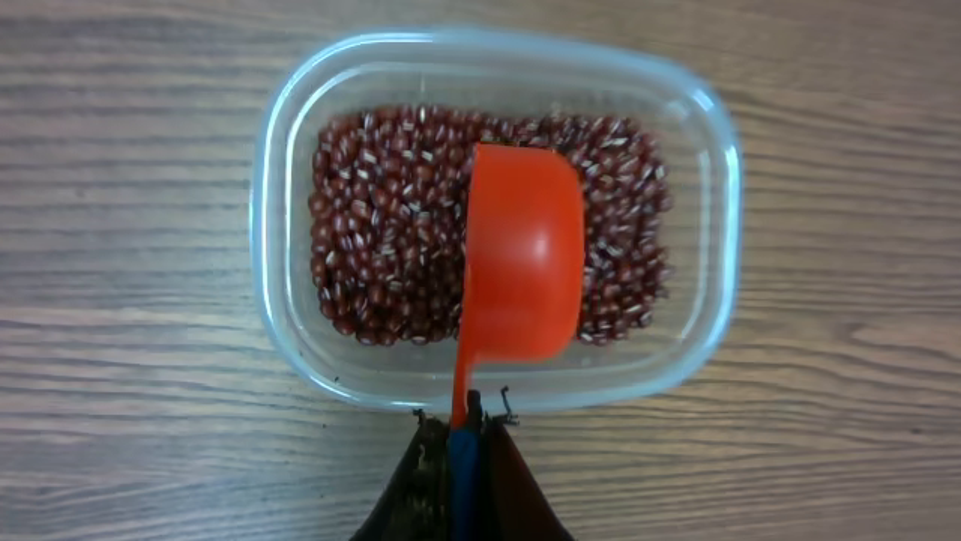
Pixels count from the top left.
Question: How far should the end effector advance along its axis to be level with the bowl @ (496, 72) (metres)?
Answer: About 0.10 metres, forward only.

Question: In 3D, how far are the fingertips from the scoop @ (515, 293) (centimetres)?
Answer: Something like 4 centimetres.

